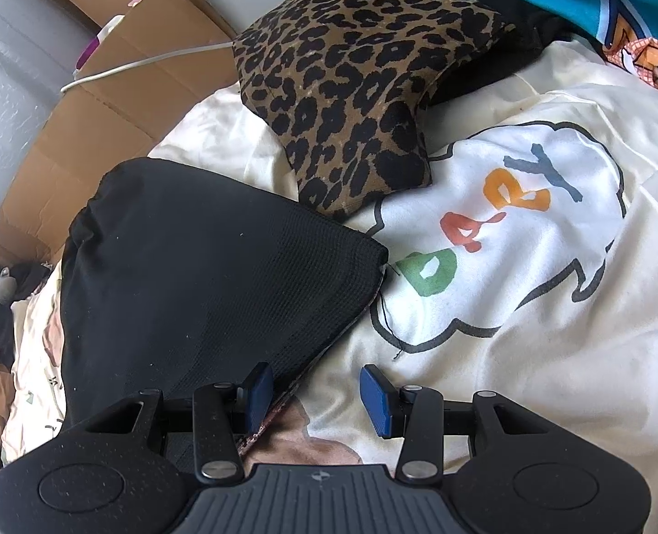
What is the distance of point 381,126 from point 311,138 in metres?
0.06

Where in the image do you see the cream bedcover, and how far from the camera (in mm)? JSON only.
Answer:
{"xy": [531, 346], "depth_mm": 118}

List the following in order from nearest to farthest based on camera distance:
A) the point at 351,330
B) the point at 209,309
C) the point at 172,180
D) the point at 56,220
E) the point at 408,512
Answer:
1. the point at 408,512
2. the point at 351,330
3. the point at 209,309
4. the point at 172,180
5. the point at 56,220

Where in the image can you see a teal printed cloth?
(601, 13)

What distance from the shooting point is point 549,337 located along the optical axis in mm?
115

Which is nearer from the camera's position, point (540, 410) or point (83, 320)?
point (540, 410)

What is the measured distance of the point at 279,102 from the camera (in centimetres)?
22.8

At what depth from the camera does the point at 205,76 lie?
1.419 feet

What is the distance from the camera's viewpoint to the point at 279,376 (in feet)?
0.54

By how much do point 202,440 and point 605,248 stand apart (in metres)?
0.17

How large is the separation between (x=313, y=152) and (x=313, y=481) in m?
0.21

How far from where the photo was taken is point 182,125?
43.4 centimetres

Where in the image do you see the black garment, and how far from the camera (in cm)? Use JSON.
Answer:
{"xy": [198, 273], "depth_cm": 23.9}

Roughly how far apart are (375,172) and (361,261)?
0.05 m

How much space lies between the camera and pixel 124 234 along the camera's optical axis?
1.151 feet

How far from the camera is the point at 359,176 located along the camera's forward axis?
18.5 centimetres

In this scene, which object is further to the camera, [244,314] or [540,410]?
[244,314]

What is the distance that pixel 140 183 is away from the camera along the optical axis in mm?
385

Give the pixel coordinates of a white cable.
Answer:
(142, 62)

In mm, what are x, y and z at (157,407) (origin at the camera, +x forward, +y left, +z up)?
(72, 43, -35)

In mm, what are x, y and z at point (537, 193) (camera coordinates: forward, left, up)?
(155, -111, 41)
